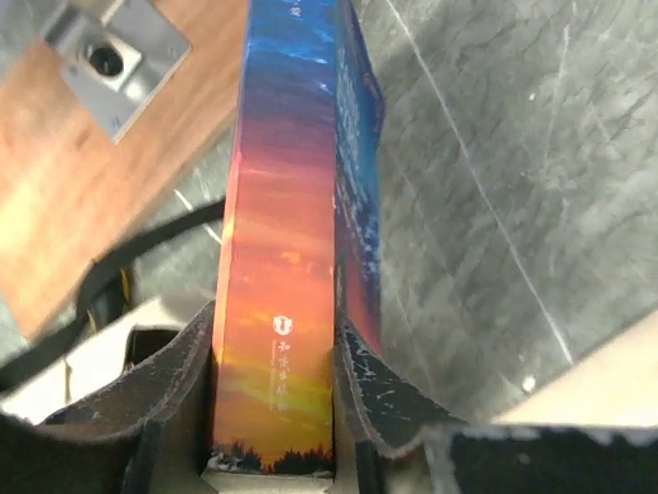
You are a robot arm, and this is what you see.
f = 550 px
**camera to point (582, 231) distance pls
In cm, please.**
31.9 cm.

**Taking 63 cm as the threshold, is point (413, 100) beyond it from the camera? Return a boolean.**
False

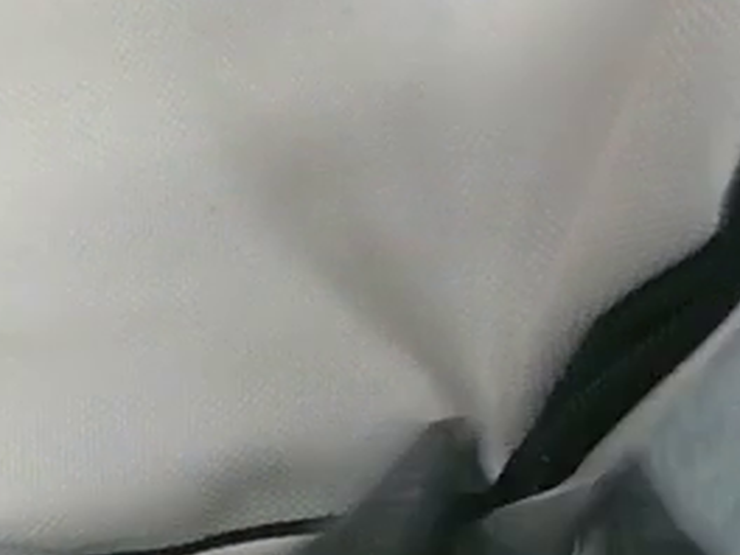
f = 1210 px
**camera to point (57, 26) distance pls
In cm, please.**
19.3 cm.

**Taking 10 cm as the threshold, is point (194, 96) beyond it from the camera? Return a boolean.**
True

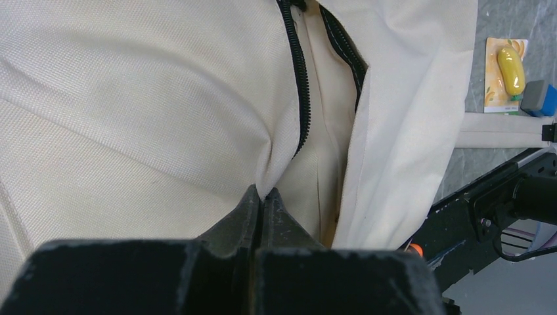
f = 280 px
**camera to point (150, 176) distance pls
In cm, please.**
17.1 cm.

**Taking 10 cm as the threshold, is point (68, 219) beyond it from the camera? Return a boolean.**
True

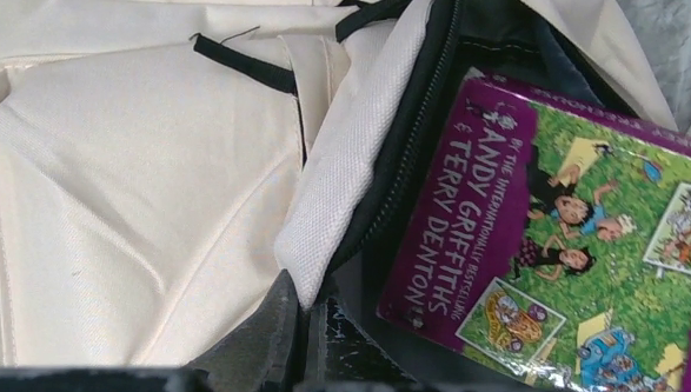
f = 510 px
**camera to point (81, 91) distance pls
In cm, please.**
28.3 cm.

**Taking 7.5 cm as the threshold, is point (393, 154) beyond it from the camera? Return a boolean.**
True

